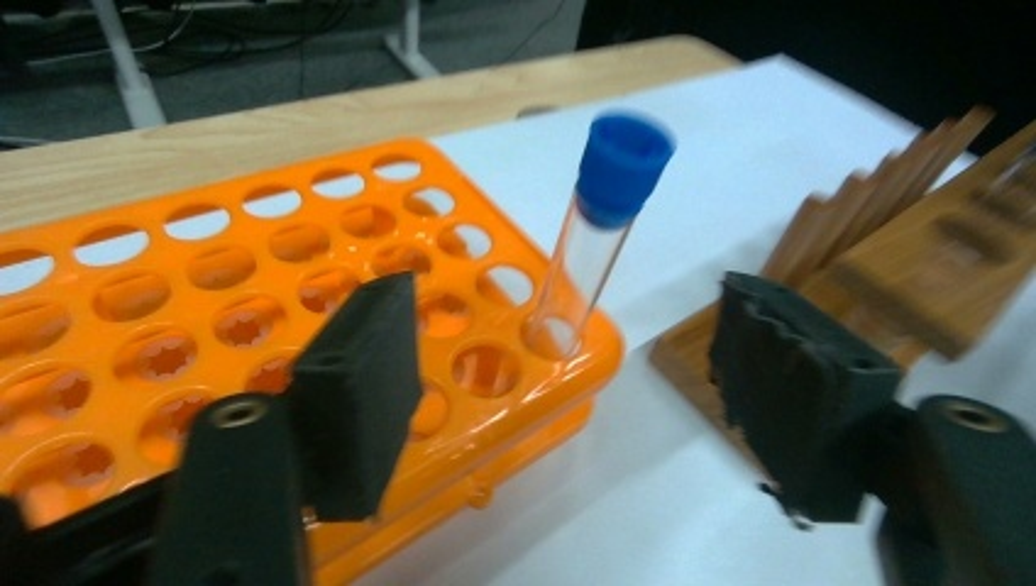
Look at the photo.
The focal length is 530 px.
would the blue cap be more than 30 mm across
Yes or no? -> No.
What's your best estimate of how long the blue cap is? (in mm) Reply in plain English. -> In the real world, the longest dimension of the blue cap is about 21 mm.
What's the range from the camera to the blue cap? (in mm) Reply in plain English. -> Judging by eye, the blue cap is 96 mm from the camera.
